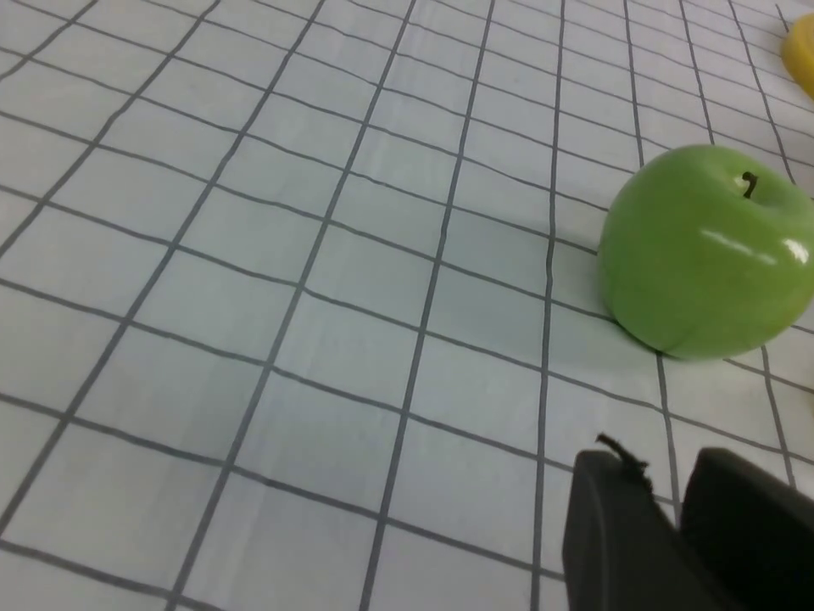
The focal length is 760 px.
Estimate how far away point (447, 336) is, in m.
0.280
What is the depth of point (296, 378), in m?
0.249
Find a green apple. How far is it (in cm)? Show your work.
Position in the image: (712, 253)
Edge pixels: (654, 347), (763, 166)
Span in the image = √((763 - 654)² + (347 - 166)²) = 211 px
Real span ≈ 7.6 cm
Depth = focal length × real span / span in the image = 760 × 7.6 / 211 = 27.4 cm
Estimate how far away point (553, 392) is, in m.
0.275
